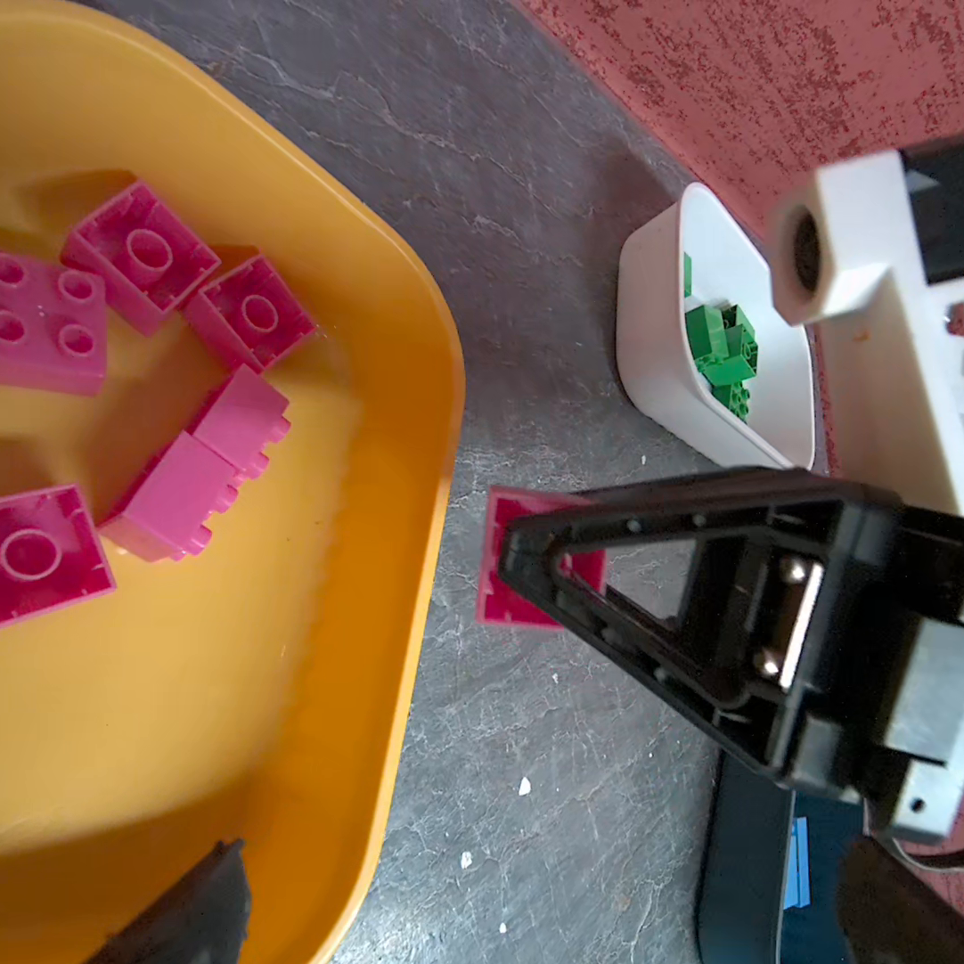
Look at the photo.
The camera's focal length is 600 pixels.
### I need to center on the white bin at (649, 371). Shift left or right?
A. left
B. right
B

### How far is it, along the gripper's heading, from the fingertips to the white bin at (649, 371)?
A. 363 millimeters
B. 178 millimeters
A

